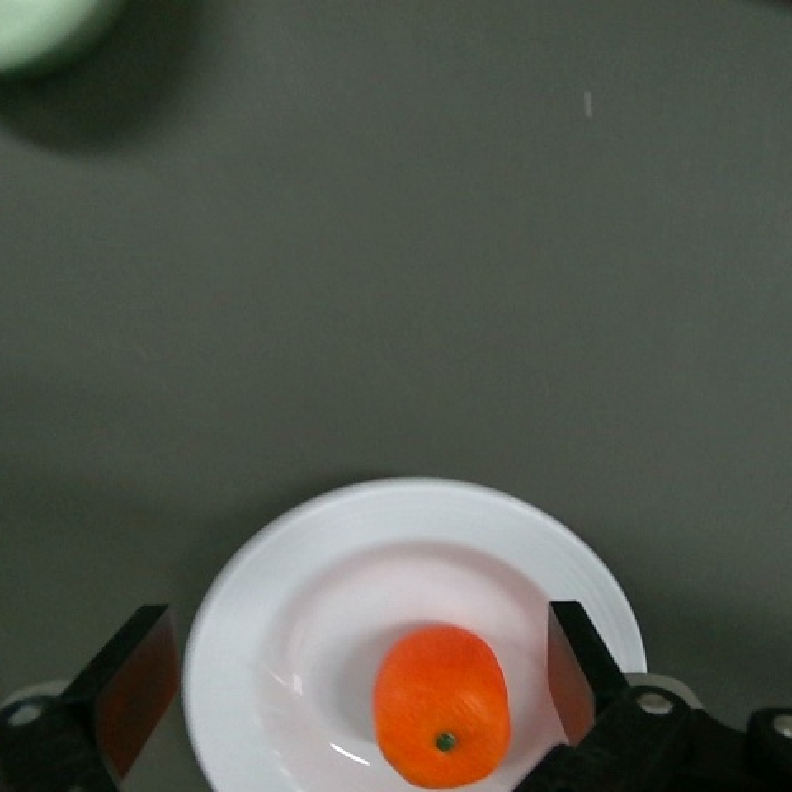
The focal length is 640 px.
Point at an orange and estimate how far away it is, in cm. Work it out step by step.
Pixel: (444, 707)
Endpoints: (372, 715), (507, 698)
Apparent span = √((507 - 372)² + (715 - 698)²) = 136 px
Physical span ≈ 6.1 cm
Distance from the camera = focal length × physical span / apparent span = 640 × 6.1 / 136 = 28.7 cm
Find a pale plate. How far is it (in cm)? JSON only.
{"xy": [284, 626], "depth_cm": 31.5}
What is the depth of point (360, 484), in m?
0.292
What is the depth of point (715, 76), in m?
0.288
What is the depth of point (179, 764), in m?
0.351
